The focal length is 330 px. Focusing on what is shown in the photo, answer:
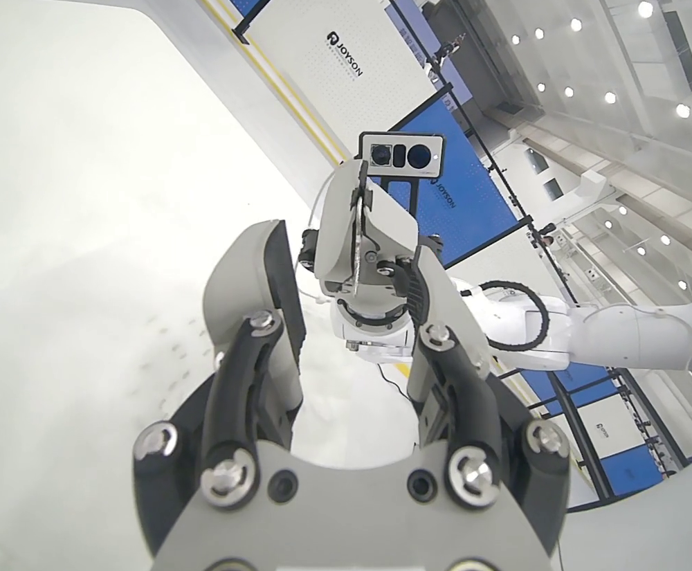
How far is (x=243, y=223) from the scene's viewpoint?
1.449 ft

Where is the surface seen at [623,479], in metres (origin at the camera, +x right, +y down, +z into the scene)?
(3.144, 2.225, 3.582)

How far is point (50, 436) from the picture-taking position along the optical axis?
199 mm

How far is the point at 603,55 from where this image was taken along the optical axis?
440.9cm

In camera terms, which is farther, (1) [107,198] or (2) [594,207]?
(2) [594,207]

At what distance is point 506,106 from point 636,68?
8.438ft

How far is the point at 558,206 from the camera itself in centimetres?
535.9

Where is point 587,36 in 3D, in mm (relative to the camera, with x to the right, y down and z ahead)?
(3768, -3864, 4436)

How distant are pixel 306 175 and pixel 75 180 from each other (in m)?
2.257

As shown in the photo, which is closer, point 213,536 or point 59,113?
point 213,536

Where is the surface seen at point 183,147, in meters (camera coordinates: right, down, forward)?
(-0.206, -0.175, 0.409)

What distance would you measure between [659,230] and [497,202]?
3.740 metres

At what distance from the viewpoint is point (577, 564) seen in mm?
335

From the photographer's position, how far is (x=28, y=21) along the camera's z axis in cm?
29.0

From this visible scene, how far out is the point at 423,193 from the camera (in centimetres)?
297.2

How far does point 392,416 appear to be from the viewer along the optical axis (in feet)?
1.790

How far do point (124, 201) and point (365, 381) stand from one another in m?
0.389

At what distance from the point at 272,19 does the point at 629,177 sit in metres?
5.710

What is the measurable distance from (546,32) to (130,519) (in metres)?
7.644

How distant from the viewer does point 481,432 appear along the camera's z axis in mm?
68

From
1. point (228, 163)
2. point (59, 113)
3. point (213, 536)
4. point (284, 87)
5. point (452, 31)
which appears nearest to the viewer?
point (213, 536)

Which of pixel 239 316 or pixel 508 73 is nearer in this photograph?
pixel 239 316

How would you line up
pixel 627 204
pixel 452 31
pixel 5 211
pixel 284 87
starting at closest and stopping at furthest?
pixel 5 211 < pixel 284 87 < pixel 627 204 < pixel 452 31
